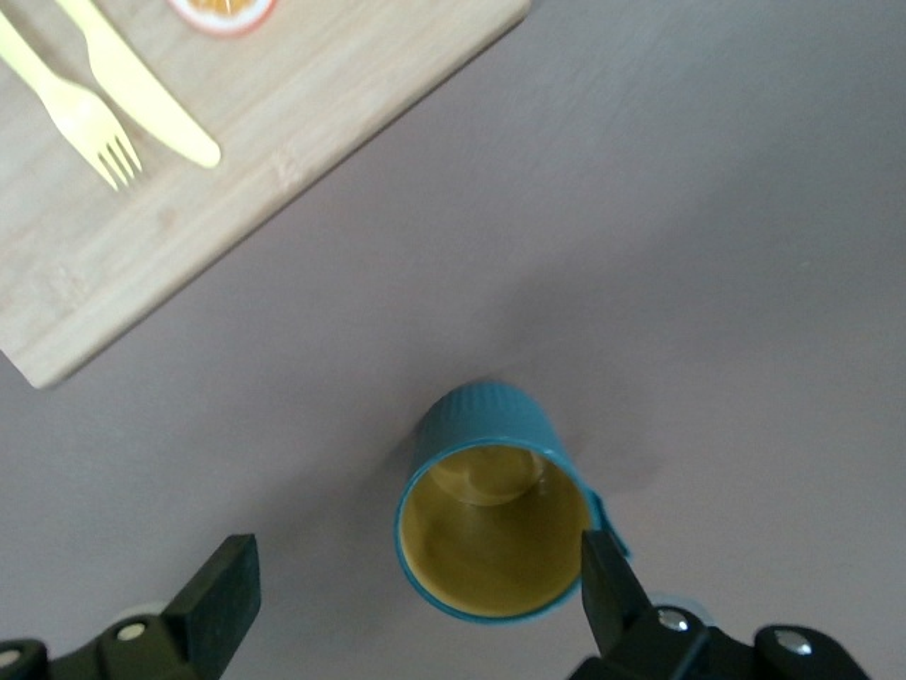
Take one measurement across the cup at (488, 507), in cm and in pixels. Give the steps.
Actual size ≈ 7.7 cm
Opposite edges: (402, 564), (567, 457)
Size in pixels = √((567 − 402)² + (564 − 457)²) = 197 px
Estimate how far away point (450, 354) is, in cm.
29.8
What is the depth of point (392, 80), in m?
0.26
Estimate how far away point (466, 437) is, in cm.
21.6
